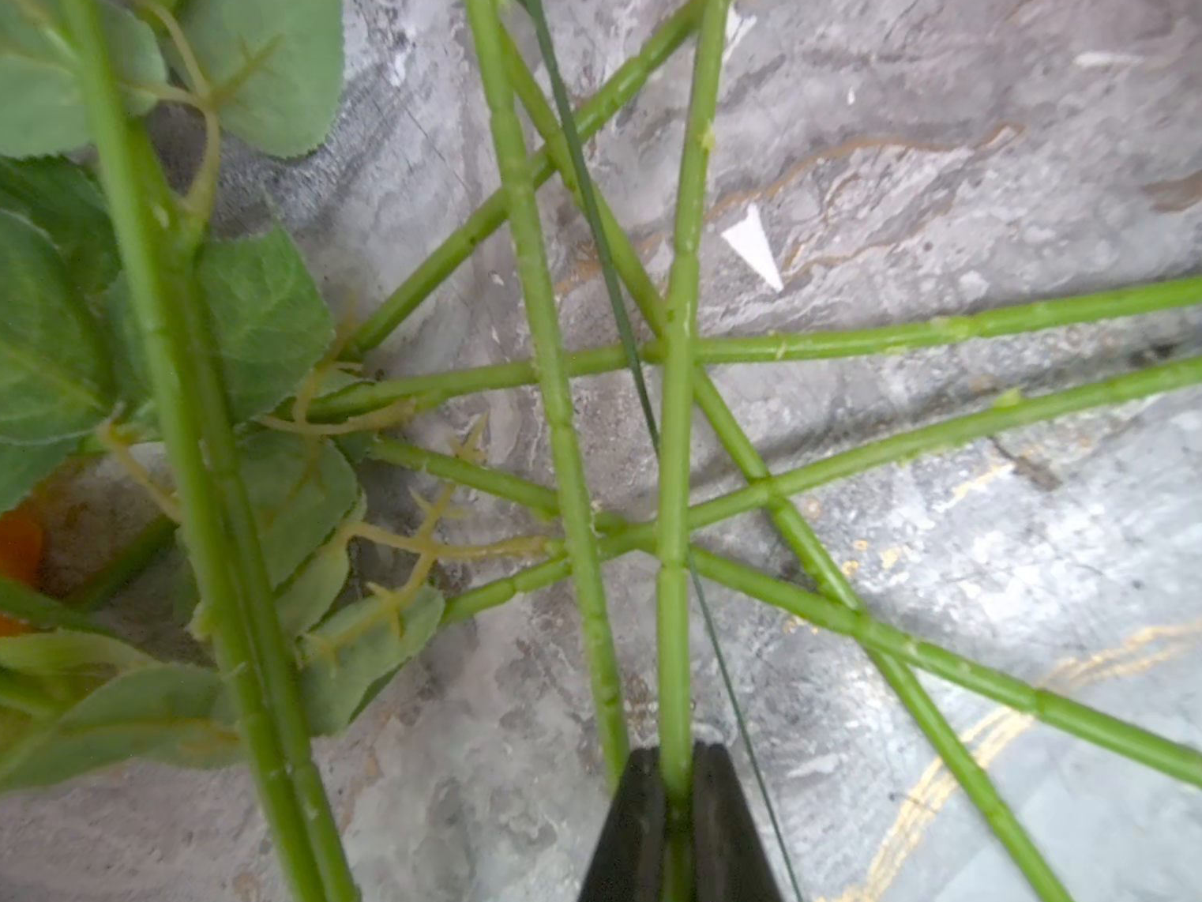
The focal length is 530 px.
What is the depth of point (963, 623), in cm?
11.6
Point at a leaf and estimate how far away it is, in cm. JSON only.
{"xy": [261, 26], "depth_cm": 11.0}
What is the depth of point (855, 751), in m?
0.118
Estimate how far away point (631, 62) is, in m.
0.121
